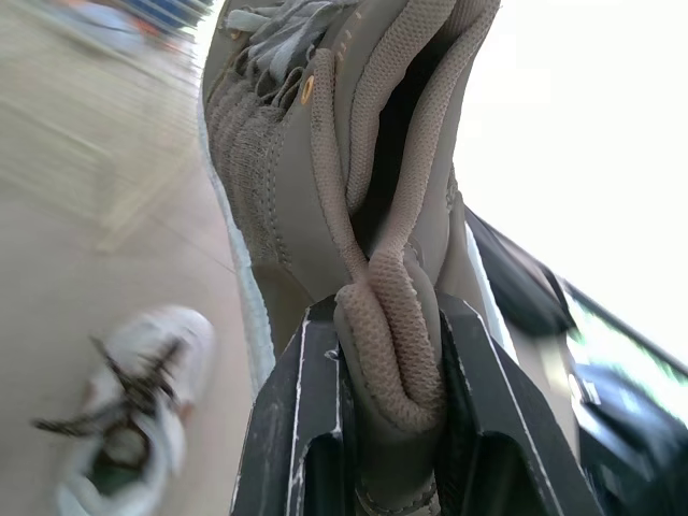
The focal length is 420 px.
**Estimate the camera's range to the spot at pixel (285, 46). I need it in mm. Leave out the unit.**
119

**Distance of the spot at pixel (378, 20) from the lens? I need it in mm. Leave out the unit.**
78

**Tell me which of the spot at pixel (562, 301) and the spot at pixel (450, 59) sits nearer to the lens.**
spot at pixel (450, 59)

